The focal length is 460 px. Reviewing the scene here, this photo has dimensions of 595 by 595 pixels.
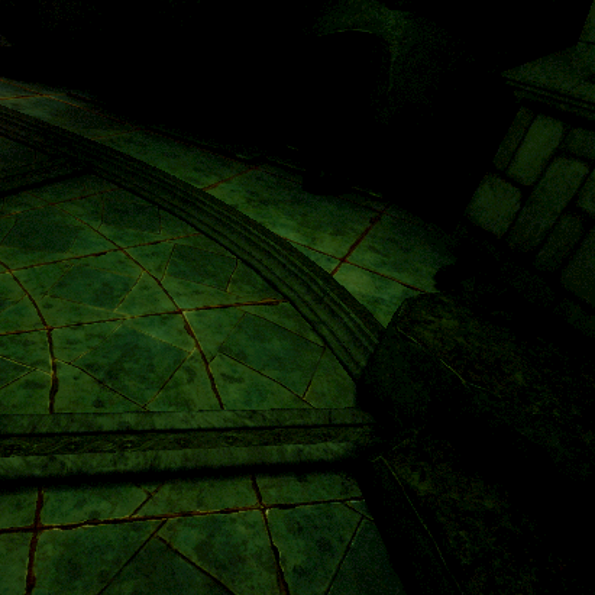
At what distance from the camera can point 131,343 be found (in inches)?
136

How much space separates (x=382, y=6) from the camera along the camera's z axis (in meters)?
5.71

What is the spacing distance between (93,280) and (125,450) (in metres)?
2.03

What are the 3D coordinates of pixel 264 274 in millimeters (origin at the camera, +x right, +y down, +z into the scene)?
(-379, -219, 4920)

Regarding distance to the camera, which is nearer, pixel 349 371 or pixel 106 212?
pixel 349 371

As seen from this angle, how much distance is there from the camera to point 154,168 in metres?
6.16

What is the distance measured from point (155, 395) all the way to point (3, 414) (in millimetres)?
944

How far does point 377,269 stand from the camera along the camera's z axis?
16.9 feet

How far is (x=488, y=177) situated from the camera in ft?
19.0

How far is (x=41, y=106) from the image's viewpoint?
7.45 metres

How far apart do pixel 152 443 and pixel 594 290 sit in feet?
13.4

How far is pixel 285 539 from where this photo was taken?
7.92ft

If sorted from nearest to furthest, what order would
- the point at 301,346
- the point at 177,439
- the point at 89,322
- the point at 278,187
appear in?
the point at 177,439
the point at 89,322
the point at 301,346
the point at 278,187

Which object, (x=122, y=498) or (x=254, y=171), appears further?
(x=254, y=171)

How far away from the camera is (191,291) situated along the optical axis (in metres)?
4.34

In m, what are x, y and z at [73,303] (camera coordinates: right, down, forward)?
(-1.89, 0.05, 3.71)

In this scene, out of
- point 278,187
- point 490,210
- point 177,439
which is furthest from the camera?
point 278,187

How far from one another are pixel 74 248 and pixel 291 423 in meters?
2.92

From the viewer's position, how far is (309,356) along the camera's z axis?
12.9ft

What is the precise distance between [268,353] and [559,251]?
307cm

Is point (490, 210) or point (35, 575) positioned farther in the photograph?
point (490, 210)

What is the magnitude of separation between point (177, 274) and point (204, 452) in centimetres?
230

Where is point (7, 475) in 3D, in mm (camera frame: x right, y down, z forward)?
(-1529, 937, 2181)
